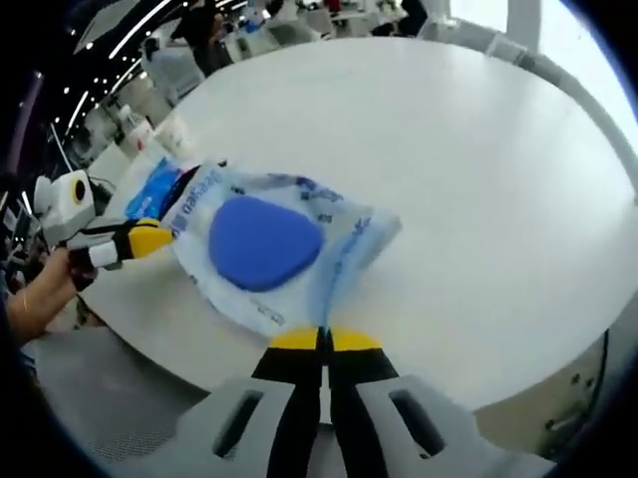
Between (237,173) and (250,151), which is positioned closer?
(237,173)

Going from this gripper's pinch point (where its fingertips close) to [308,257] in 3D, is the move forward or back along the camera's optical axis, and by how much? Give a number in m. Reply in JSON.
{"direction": "forward", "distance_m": 0.021}

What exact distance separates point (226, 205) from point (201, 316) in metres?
0.117

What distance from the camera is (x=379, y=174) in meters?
0.219

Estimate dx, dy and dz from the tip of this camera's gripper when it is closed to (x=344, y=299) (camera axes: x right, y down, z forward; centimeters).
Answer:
(0.6, -0.3, 3.9)

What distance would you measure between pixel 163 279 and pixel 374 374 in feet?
0.878

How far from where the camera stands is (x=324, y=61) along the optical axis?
461 millimetres

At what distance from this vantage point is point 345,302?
0.166 metres

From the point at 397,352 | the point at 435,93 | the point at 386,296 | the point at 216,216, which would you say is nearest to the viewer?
the point at 397,352

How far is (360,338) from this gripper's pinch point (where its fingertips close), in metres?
0.037

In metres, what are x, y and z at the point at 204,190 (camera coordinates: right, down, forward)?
(-0.128, -0.048, 0.200)

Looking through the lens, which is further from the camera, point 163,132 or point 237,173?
point 163,132

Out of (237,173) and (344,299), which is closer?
(344,299)

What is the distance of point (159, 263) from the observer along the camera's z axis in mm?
224

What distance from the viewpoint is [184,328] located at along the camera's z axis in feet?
0.578

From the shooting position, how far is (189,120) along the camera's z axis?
44.5 centimetres

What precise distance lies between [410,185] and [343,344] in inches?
6.97

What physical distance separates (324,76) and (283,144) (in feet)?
0.891

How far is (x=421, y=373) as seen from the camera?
12.5 cm

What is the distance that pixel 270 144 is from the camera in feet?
0.927

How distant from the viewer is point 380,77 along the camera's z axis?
348 mm

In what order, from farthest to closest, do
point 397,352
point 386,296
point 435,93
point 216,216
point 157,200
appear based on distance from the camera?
point 435,93 > point 157,200 > point 216,216 > point 386,296 > point 397,352

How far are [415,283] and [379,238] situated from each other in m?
0.061

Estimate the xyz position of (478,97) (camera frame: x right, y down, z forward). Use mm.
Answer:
(325, -290, 281)

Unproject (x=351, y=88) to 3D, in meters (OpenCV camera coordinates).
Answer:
(0.054, -0.282, 0.334)

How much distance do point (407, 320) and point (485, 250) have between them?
0.103 metres

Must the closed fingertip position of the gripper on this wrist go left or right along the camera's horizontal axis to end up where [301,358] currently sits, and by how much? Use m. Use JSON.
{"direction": "left", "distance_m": 0.020}
